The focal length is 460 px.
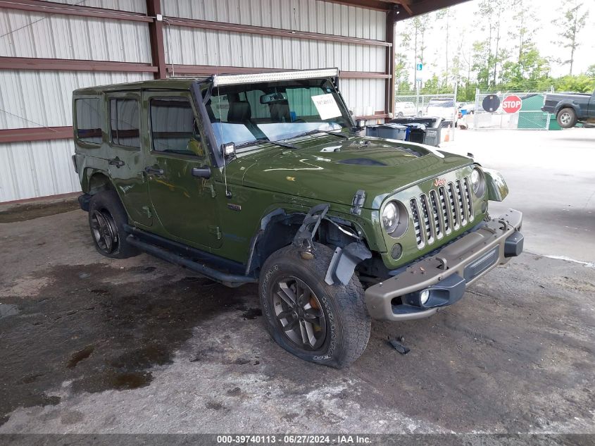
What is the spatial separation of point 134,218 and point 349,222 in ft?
9.17

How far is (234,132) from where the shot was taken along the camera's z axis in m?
3.73

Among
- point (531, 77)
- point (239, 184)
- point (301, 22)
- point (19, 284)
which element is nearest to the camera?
point (239, 184)

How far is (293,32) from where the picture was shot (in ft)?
40.7

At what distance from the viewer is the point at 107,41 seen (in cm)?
944

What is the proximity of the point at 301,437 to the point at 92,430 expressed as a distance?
120cm

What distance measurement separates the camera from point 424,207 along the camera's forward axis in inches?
123

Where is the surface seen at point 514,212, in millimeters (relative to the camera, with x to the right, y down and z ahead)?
(1900, -93, 4039)

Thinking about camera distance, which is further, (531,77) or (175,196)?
(531,77)

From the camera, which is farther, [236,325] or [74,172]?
[74,172]

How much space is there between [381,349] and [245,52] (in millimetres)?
9882

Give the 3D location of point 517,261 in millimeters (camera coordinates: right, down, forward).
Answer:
(2418, 426, 5074)

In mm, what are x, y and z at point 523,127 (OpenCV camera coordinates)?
(10757, -4524, 21938)

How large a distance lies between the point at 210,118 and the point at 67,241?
3.94m

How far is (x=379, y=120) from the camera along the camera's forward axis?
50.6 feet

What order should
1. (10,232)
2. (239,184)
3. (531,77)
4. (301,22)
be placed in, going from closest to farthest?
(239,184), (10,232), (301,22), (531,77)

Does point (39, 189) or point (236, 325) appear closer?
point (236, 325)

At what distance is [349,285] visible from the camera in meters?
2.92

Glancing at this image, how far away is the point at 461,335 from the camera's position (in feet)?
11.7

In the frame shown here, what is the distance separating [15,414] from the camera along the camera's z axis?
280 centimetres

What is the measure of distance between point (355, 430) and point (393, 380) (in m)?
0.57

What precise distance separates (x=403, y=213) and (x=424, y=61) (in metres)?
56.3

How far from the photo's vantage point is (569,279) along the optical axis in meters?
4.57
